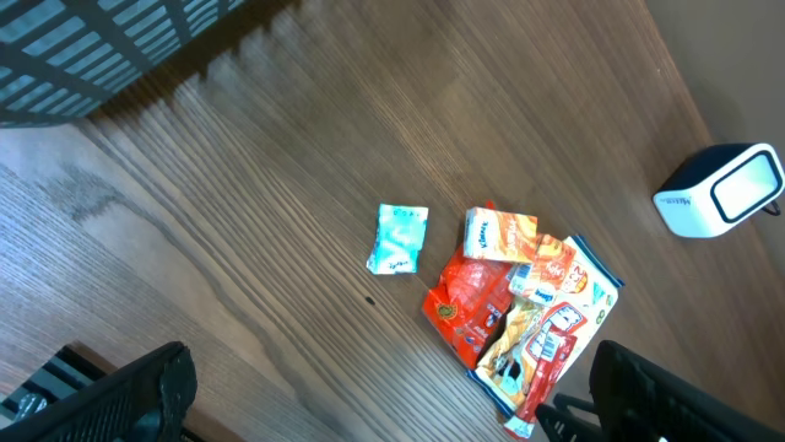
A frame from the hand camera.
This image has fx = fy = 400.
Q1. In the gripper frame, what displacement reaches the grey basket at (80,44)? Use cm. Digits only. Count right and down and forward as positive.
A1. -16.1, -6.5, 15.2

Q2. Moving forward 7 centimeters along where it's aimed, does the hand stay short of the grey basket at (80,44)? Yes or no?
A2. yes

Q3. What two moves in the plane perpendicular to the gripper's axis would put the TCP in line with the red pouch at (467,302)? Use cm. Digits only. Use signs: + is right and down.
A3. 8.1, 19.6

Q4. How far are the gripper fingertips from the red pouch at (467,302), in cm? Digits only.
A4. 35.2

